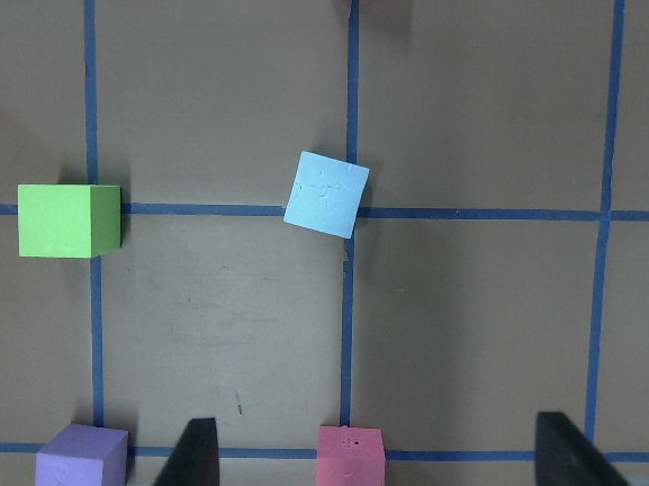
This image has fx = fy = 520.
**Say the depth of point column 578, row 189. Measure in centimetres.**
Roughly 48.2 centimetres.

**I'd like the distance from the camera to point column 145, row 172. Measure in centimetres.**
Roughly 48.4 centimetres.

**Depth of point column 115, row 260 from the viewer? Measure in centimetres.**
Roughly 49.2 centimetres.

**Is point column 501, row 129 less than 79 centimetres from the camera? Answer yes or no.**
Yes.

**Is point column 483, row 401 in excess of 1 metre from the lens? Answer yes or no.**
No.

